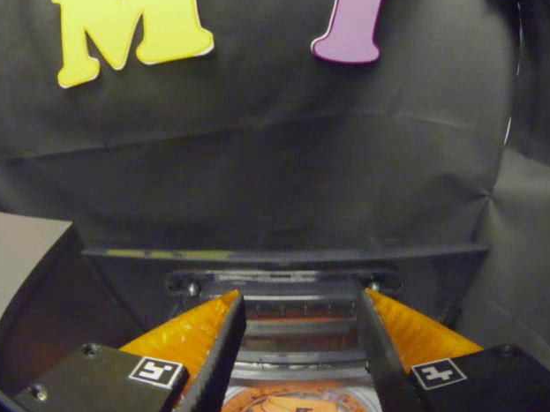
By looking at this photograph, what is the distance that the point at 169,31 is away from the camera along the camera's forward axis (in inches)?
15.41

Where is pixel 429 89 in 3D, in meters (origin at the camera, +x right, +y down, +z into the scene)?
(0.312, -0.274, 0.487)

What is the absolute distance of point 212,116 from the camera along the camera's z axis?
1.762 feet

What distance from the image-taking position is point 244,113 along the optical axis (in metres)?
0.540

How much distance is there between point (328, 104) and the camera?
1.799ft

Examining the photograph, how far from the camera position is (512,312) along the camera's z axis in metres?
0.471

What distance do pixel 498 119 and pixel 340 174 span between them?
0.393 meters

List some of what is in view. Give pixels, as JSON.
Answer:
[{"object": "top-loading washing machine", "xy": [300, 368]}]

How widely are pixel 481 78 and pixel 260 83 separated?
44.9cm

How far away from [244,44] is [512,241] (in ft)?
2.373

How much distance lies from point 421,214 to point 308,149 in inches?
13.14

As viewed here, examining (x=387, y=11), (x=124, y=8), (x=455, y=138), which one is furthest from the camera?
(x=455, y=138)

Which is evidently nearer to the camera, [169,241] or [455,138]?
[455,138]

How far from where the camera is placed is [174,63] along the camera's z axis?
0.444 meters

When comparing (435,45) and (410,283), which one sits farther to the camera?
(435,45)

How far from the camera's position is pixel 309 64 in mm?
480

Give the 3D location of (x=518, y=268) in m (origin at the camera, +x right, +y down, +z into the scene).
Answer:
(0.537, 0.174, 0.464)

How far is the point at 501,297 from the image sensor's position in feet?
1.661
